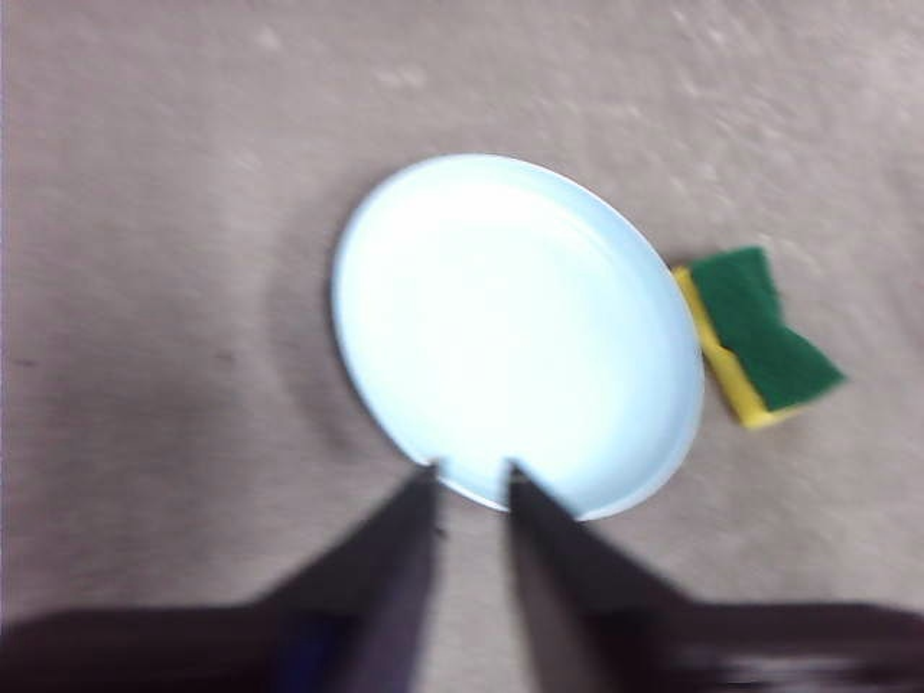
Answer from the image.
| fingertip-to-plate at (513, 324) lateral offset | right 2.1 centimeters |
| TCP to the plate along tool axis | 22.8 centimeters |
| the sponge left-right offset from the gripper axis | right 16.7 centimeters |
